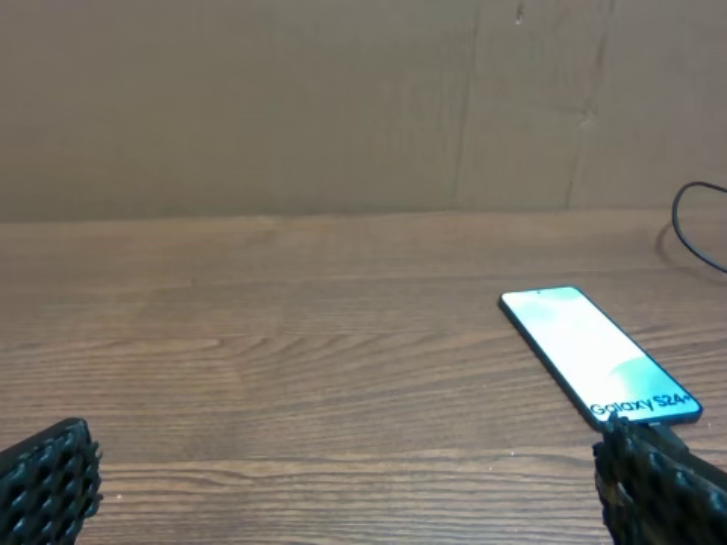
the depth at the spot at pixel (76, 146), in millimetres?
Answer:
575 mm
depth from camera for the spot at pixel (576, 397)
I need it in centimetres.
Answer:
34.0 cm
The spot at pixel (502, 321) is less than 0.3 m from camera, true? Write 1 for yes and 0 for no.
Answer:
0
